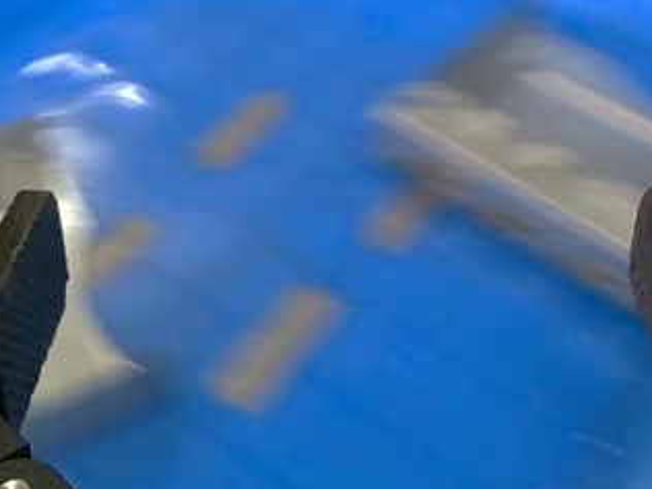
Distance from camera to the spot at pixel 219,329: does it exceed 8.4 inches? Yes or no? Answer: yes
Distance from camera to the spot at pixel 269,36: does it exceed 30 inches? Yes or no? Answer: no
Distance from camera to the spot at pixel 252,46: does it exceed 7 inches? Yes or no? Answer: yes
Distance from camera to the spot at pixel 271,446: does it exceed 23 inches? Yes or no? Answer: no
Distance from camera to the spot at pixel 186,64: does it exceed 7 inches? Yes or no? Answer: yes
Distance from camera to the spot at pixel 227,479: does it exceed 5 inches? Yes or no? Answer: yes
